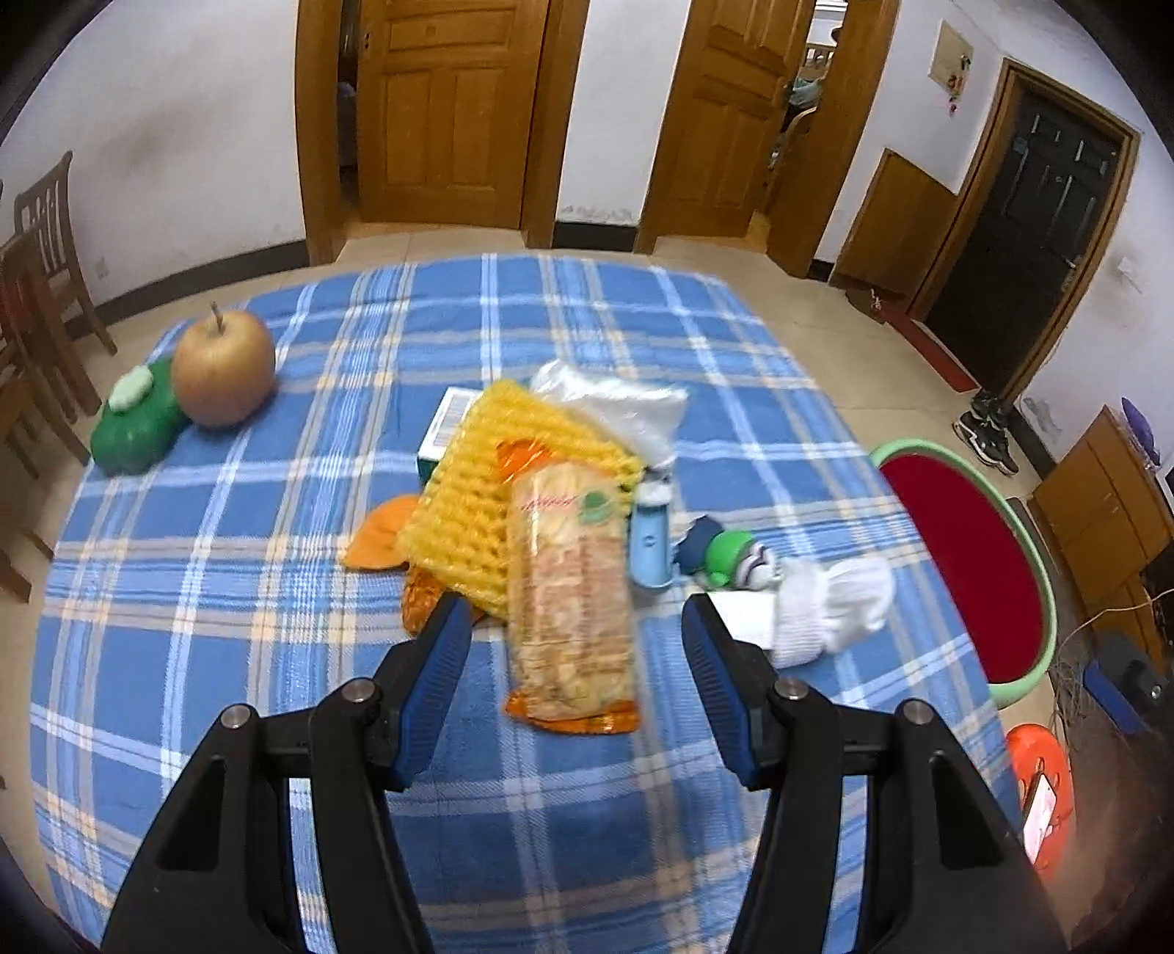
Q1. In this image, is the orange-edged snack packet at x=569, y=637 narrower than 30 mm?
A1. no

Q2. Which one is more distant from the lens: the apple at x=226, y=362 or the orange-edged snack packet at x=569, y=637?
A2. the apple

